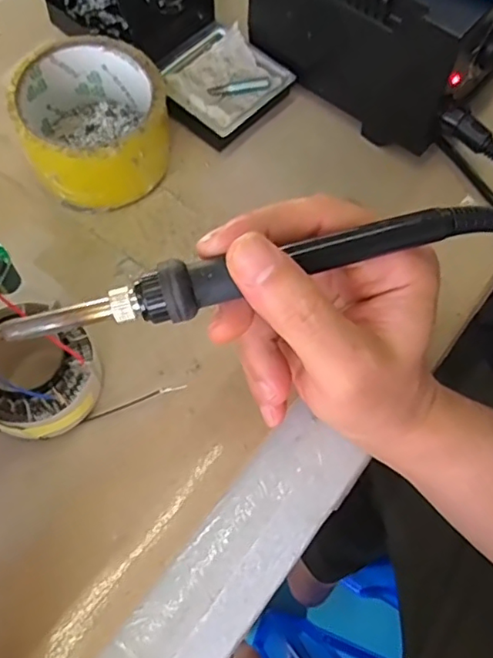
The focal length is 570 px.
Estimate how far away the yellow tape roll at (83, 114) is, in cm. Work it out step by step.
Opposite edges: (88, 35), (88, 210)
Real span ~ 10.3 cm
Span in pixels = 210 - 35 = 175 px
Depth = focal length * real span / span in pixels = 570 * 10.3 / 175 = 33.5 cm
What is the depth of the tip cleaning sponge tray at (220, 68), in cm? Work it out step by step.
Opposite edges: (256, 48), (184, 124)
Real span ~ 6.8 cm
Span in pixels = sqrt((256 - 184)**2 + (124 - 48)**2) = 105 px
Depth = focal length * real span / span in pixels = 570 * 6.8 / 105 = 36.9 cm
